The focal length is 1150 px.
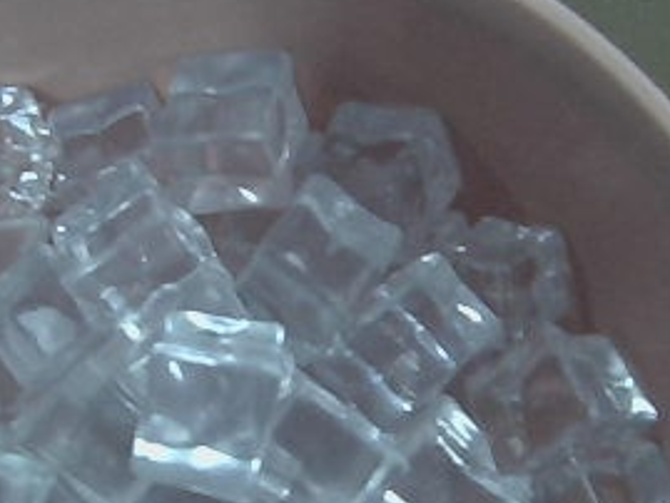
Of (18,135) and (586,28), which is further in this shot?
(18,135)

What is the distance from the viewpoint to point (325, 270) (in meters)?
0.206

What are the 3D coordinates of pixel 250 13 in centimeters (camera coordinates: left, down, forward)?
(1.5, -4.0, 20.1)

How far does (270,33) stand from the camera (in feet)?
0.680

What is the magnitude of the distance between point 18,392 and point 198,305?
38mm

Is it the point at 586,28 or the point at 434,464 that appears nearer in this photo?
the point at 586,28

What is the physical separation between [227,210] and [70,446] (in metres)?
0.052

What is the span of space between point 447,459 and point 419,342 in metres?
0.022

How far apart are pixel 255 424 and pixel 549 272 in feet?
0.223

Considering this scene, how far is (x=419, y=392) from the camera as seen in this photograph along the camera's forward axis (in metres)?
0.209

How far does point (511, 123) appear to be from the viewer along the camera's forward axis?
0.659 feet

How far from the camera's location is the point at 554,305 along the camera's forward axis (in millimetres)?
217

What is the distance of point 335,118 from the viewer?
0.719 ft

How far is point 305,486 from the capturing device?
8.08 inches

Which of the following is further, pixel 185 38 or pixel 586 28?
pixel 185 38

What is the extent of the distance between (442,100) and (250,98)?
35 mm

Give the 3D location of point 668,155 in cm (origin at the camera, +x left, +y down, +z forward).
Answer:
(-4.9, -1.4, 17.5)

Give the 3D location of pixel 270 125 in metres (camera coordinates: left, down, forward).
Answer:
(0.012, -0.023, 0.216)

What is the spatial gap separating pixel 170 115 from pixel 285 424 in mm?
61

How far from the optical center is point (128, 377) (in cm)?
20.3

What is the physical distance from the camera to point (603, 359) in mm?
213
